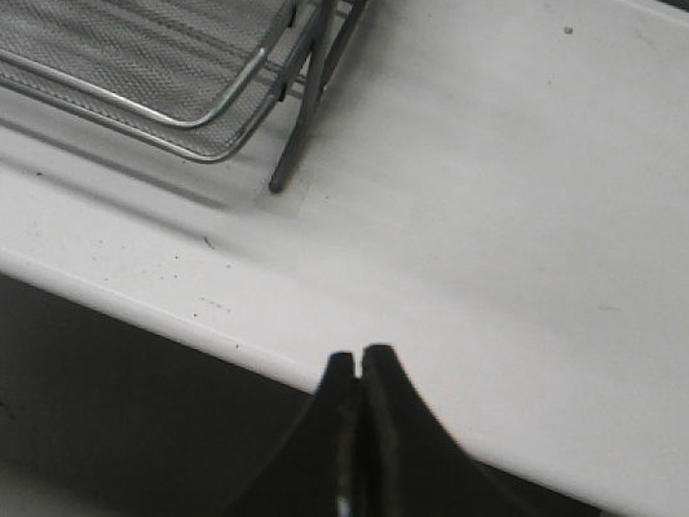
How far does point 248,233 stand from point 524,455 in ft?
0.72

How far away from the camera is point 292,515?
0.07m

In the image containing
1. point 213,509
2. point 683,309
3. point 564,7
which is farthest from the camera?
point 213,509

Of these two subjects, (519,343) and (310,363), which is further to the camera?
(519,343)

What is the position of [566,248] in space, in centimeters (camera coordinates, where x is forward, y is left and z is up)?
(45.6, -16.0, 0.7)

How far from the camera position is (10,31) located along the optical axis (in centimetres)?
45.3

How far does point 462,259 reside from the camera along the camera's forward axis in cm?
43.8

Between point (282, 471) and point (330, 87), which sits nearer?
point (282, 471)

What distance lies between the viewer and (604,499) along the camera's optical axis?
38.1cm

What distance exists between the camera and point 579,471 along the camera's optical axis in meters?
0.38

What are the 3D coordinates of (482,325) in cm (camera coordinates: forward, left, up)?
(41.8, -9.0, -4.3)

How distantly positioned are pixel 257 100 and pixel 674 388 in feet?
1.08

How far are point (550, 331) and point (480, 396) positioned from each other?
7.0 cm

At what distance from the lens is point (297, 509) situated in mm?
68

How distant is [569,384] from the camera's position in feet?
1.34

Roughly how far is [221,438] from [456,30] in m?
0.75

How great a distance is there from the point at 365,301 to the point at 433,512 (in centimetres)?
34.5

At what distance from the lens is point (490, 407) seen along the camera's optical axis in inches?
15.49

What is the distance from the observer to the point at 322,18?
396 mm

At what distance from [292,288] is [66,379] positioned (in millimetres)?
762

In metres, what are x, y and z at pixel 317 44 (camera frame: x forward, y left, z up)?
(0.407, 0.018, 0.139)

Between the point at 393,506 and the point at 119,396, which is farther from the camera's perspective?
the point at 119,396

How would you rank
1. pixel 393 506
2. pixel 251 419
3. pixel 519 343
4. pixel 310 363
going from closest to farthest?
pixel 393 506, pixel 310 363, pixel 519 343, pixel 251 419
